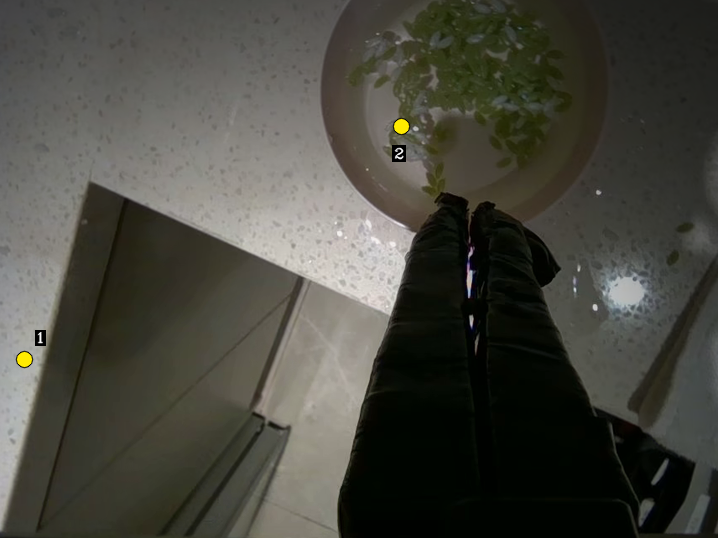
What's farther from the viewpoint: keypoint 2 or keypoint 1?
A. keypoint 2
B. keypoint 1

B.

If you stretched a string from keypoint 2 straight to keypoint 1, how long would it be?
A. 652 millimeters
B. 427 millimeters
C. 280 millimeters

C.

